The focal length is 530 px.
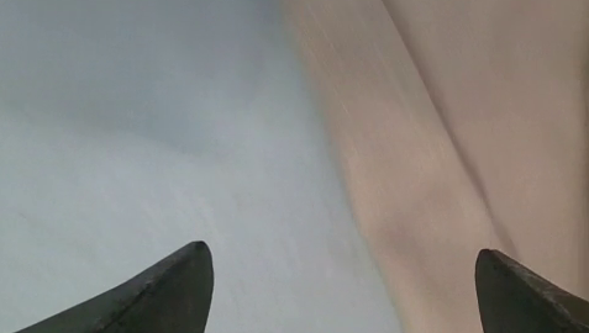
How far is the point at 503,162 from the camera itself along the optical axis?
0.20 meters

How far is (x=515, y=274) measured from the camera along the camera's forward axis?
0.378 ft

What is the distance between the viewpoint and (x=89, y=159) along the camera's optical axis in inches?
6.71

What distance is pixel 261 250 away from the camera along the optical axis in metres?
0.20

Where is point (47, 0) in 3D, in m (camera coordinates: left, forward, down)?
(0.065, 0.151, -0.044)

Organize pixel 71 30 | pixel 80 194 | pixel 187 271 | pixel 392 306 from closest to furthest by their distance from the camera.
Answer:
pixel 187 271 → pixel 71 30 → pixel 80 194 → pixel 392 306

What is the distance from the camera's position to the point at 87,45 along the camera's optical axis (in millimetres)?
157

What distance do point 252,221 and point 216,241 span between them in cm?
1.5

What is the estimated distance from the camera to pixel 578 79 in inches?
7.45

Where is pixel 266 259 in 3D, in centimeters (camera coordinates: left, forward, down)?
(1.0, 19.8, 3.5)

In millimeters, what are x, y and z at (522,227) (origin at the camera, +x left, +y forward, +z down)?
(-96, 214, 26)

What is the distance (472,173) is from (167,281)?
127mm

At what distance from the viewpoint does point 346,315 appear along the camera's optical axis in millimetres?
217

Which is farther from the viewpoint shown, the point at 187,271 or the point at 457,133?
the point at 457,133

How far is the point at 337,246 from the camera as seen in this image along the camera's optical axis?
0.20m

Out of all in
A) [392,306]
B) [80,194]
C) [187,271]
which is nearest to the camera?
[187,271]

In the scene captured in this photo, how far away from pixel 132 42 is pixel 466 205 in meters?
0.13

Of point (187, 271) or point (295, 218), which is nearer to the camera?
point (187, 271)

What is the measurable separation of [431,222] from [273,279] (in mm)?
65

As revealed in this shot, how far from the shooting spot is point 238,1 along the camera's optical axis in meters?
0.16

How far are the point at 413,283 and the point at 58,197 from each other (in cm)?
13.6

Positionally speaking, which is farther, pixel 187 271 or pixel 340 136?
pixel 340 136

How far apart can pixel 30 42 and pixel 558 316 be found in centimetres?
14.9
